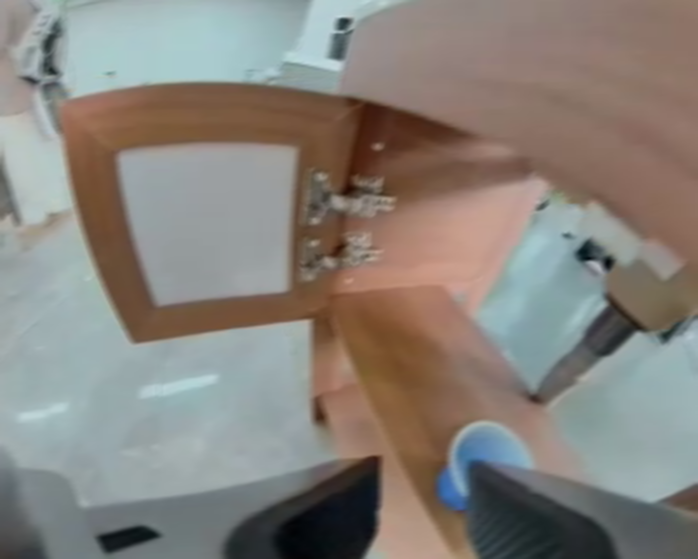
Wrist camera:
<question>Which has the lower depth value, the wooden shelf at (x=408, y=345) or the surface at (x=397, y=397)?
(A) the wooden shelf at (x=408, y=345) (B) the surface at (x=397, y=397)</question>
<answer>B</answer>
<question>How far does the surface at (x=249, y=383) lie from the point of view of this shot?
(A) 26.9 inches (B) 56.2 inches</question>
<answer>A</answer>
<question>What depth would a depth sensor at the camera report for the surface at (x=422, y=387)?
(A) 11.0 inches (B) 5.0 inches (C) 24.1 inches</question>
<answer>A</answer>
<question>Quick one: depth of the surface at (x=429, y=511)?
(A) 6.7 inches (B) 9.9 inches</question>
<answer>A</answer>
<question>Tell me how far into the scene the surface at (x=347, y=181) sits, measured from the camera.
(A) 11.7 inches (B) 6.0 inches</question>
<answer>A</answer>
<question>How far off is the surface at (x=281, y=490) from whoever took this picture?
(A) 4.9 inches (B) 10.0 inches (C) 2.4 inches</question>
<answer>C</answer>
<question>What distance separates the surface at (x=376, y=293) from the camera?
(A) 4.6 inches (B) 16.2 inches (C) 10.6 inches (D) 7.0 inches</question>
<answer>B</answer>
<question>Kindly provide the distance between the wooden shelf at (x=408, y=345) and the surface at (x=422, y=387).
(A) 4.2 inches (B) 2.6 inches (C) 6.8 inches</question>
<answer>B</answer>
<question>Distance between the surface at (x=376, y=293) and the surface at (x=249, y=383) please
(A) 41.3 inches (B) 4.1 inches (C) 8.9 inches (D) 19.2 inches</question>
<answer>D</answer>
